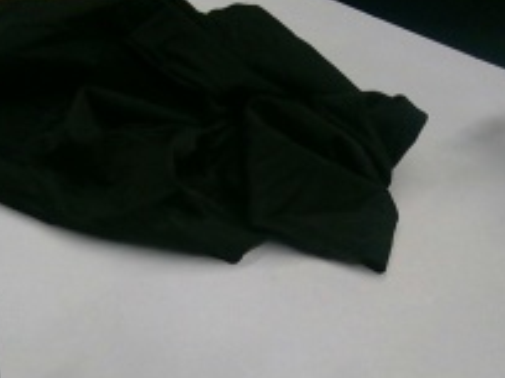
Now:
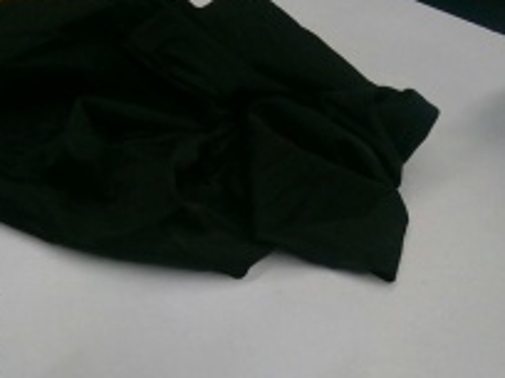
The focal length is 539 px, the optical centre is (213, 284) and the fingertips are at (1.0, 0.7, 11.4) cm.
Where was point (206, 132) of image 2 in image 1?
[204, 126]
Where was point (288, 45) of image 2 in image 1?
[283, 50]
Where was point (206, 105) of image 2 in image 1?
[205, 102]
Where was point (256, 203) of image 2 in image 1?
[252, 192]
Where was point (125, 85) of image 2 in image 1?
[126, 80]
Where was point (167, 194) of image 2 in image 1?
[166, 177]
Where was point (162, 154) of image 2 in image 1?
[161, 140]
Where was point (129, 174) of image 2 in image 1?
[129, 157]
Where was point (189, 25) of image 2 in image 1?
[190, 25]
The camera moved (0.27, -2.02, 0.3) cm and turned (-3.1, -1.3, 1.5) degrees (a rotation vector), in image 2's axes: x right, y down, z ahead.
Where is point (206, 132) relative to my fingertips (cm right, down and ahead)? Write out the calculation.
Same point in image 1: (204, 126)
Lens distortion: small
Without the rotation = (204, 126) rotated by (3.1, 1.3, -1.5) degrees = (212, 94)
Shift in y = 94 - 132 = -38 px
Pixels from centre = 94 - 284 = -190 px
Depth = (focal length * move down - pixels from centre * move ahead) / shift = (539 * (-2.02) - (-190) * 0.3) / (-38) = (-1088.78 - (-57)) / (-38) = -1031.78 / (-38) = 27.2 cm
Right of the camera = (x - centre x) * depth / focal length = (206 - 213) * 27.2 / 539 = -0.4 cm
Down from the camera = (y - centre y) * depth / focal length = (132 - 284) * 27.2 / 539 = -7.7 cm
From the fingertips = (right, down, depth) - fingertips = (-0.4, -7.7, 27.2) - (1.0, 0.7, 11.4) = (-1.4, -8.4, 15.8) cm
If I closed now, would that point be between the fingertips? no
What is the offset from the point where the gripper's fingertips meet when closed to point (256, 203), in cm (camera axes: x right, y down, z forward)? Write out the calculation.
Same point in image 1: (252, 192)
Lens distortion: small
Without the rotation = (252, 192) rotated by (3.1, 1.3, -1.5) degrees = (262, 160)
Shift in y = 160 - 203 = -43 px
Pixels from centre = 160 - 284 = -124 px
Depth = (focal length * move down - pixels from centre * move ahead) / shift = (539 * (-2.02) - (-124) * 0.3) / (-43) = (-1088.78 - (-37.2)) / (-43) = -1051.58 / (-43) = 24.5 cm
Right of the camera = (x - centre x) * depth / focal length = (256 - 213) * 24.5 / 539 = 2.0 cm
Down from the camera = (y - centre y) * depth / focal length = (203 - 284) * 24.5 / 539 = -3.7 cm
From the fingertips = (right, down, depth) - fingertips = (2.0, -3.7, 24.5) - (1.0, 0.7, 11.4) = (1.0, -4.4, 13.1) cm
If I closed now, would that point be between the fingertips? no
